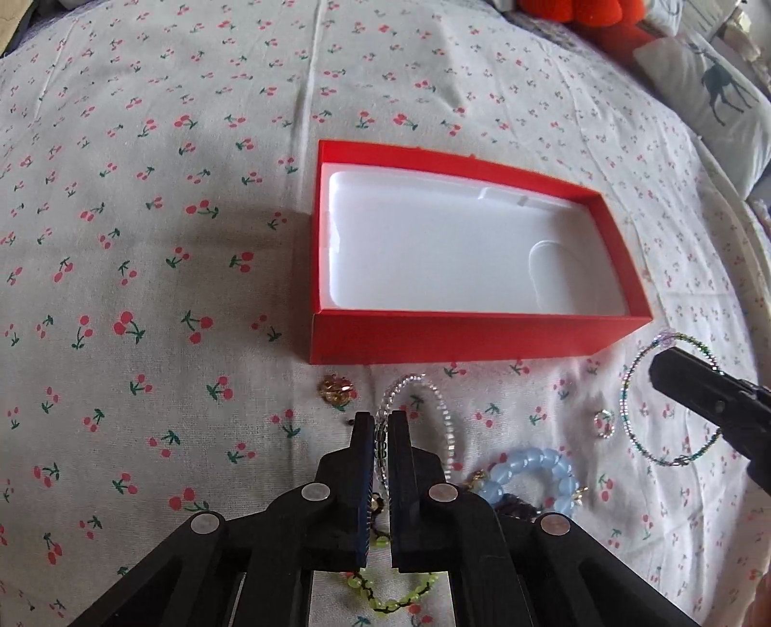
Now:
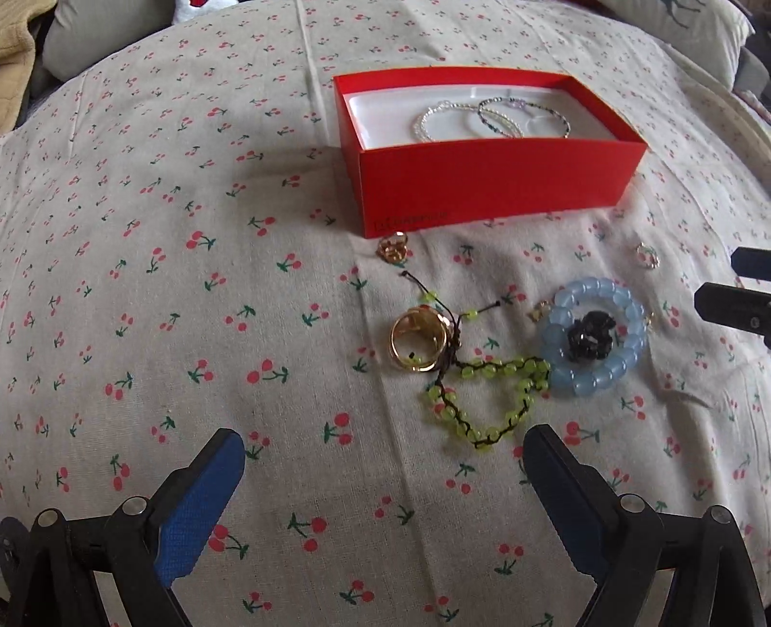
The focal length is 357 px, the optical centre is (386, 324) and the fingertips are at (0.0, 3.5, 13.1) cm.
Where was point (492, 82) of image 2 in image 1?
[507, 183]
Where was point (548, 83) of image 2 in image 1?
[569, 195]
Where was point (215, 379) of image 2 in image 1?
[138, 494]
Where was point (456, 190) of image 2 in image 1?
[422, 344]
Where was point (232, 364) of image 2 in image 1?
[154, 485]
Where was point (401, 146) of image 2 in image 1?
[366, 310]
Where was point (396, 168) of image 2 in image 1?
[356, 326]
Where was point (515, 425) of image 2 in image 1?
[415, 601]
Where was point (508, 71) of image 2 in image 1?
[529, 174]
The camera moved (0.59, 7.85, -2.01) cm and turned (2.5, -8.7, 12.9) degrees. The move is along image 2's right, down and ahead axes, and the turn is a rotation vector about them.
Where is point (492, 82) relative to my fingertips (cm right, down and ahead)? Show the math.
Match in image 1: (507, 183)
Lens distortion: too large to triangulate
Estimated depth ≈ 19.9 cm
Right of the camera ≈ 7.4 cm
Down from the camera ≈ -16.9 cm
Offset = (right, down, depth) − fingertips = (7.4, -16.9, 19.9) − (0.0, 3.5, 13.1) = (7.4, -20.4, 6.8) cm
Would closing now pinch that exact spot? no
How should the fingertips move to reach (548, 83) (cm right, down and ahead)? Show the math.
Match in image 1: (569, 195)
Lens distortion: too large to triangulate
Estimated depth ≈ 20.0 cm
Right of the camera ≈ 12.0 cm
Down from the camera ≈ -17.9 cm
Offset = (right, down, depth) − fingertips = (12.0, -17.9, 20.0) − (0.0, 3.5, 13.1) = (12.0, -21.4, 6.9) cm
Would closing now pinch that exact spot? no
